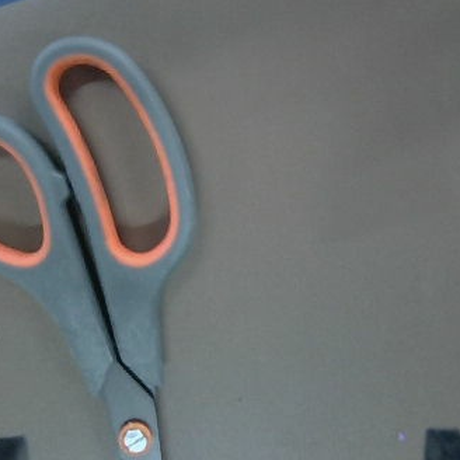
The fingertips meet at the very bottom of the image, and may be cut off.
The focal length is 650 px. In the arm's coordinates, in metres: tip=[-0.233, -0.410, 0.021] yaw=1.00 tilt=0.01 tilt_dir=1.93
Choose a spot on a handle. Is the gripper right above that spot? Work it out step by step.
Handle: at (132, 275)
Going straight down, the gripper lands at: (214, 401)
Error right in the image ≈ -0.023 m
Error up in the image ≈ 0.039 m
Image right, in the arm's axes = (cos(yaw), sin(yaw)) = (cos(1.00), sin(1.00)) = (0.540, 0.841)
Image up, in the arm's axes = (-sin(yaw), cos(yaw)) = (-0.841, 0.540)
Move = error right × image right + error up × image up = -0.023 × (0.540, 0.841) + 0.039 × (-0.841, 0.540) = (-0.045, 0.002) m
Goal = tip + move = (-0.233, -0.410) + (-0.045, 0.002) = (-0.278, -0.408) m
Distance to move = √((-0.045)² + 0.002²) = 0.045 m
Lined up (within 0.02 m)? 0.045 ≥ 0.02, so no
